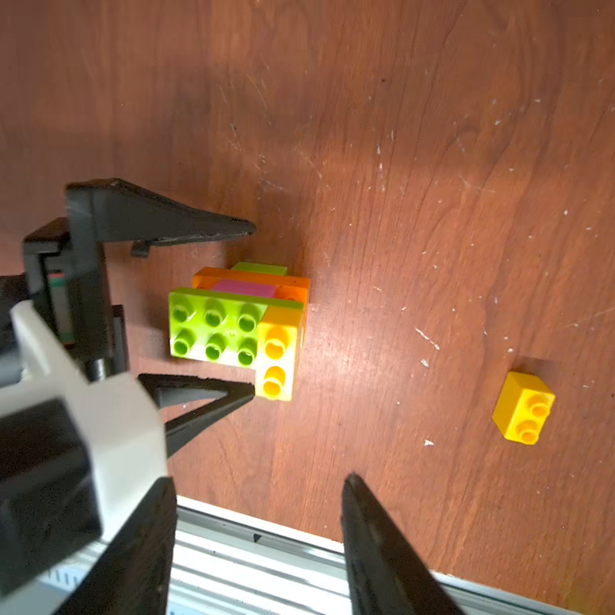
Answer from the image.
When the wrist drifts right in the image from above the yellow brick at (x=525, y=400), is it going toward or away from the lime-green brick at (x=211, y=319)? away from
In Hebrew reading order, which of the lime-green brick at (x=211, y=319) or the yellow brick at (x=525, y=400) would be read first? the yellow brick
